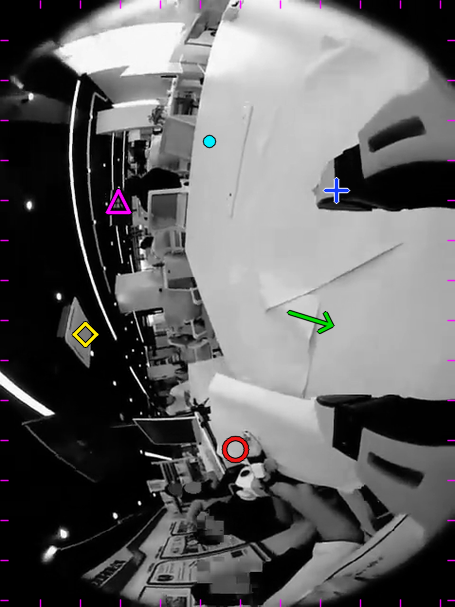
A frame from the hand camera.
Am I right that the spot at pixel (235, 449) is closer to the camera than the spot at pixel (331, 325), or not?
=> no
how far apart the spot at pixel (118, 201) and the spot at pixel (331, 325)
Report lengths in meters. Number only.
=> 3.11
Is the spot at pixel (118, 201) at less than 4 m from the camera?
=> yes
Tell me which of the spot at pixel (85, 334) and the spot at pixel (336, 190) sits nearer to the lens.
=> spot at pixel (336, 190)
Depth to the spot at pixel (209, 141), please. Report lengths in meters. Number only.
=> 0.53
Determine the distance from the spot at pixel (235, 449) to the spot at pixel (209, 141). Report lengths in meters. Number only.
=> 0.89
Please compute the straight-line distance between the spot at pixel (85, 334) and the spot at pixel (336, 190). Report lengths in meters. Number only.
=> 3.91
